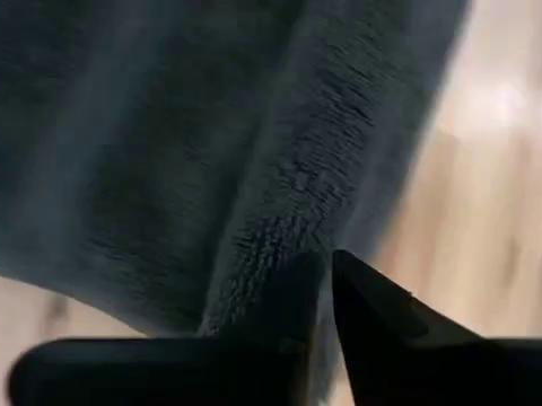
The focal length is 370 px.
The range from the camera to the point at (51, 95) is 14.4 cm.
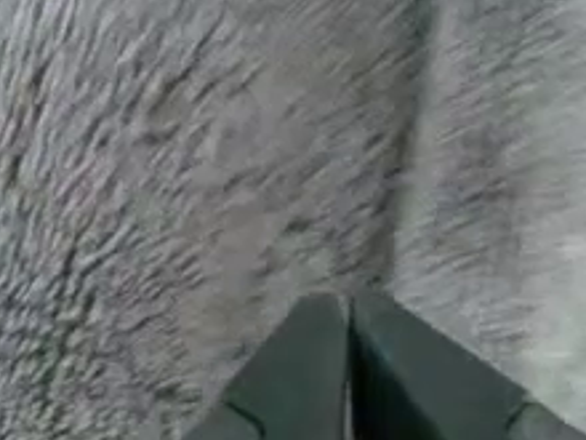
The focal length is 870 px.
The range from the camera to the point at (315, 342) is 8.8 cm.
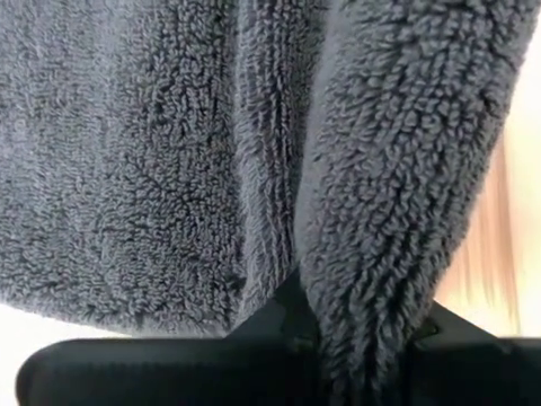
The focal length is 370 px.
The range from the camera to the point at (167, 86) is 13.0 cm.
